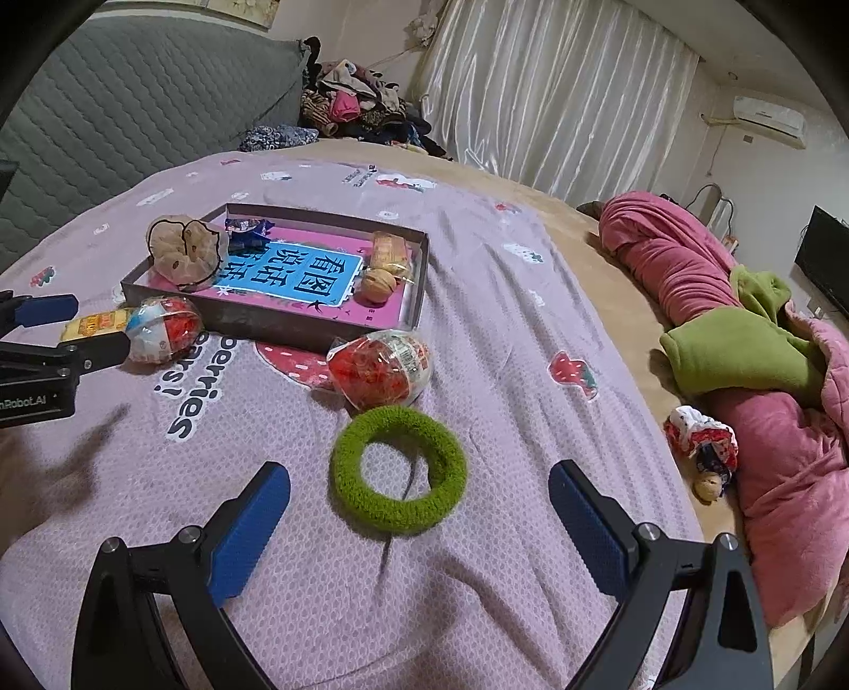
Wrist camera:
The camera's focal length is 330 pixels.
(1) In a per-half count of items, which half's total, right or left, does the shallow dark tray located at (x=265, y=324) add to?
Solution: Left.
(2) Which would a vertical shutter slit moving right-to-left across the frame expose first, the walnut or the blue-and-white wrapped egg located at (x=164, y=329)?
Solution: The walnut.
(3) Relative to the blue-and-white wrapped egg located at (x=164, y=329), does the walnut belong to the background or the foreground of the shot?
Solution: The background.
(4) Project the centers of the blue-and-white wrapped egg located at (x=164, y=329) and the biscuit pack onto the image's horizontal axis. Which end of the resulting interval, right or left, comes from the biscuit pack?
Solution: Right.
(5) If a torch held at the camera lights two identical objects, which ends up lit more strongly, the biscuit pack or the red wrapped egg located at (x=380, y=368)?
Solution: The red wrapped egg.
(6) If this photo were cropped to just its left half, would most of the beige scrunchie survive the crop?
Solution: Yes.
